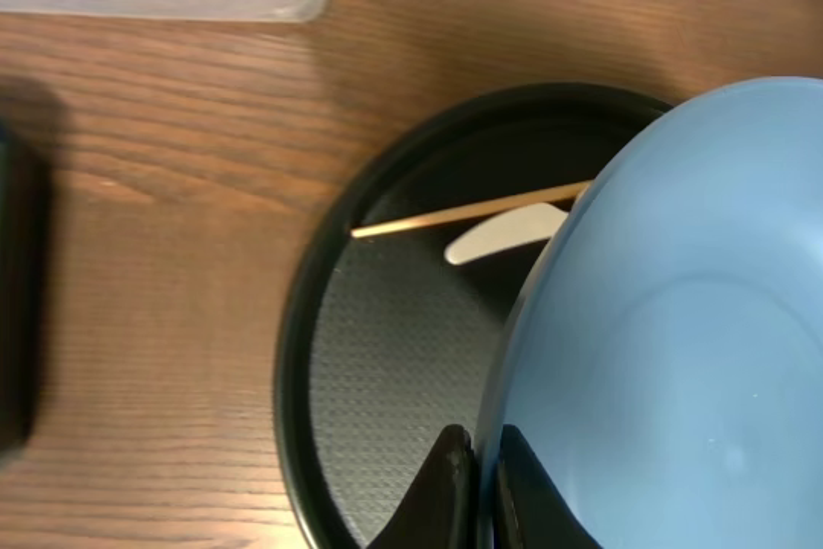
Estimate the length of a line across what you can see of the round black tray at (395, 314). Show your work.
Real size ~ 27.7 cm
Opposite edges: (291, 500), (545, 83)
Size in pixels = sqrt((545 - 291)**2 + (500 - 83)**2) = 488 px
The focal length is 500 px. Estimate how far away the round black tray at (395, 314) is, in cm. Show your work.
Depth = focal length * real size / size in pixels = 500 * 27.7 / 488 = 28.4 cm
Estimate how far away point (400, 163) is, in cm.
29.0
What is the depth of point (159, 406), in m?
0.262
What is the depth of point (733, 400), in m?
0.146
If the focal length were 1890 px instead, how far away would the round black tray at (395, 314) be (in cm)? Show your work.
Depth = focal length * real size / size in pixels = 1890 * 27.7 / 488 = 107.3 cm
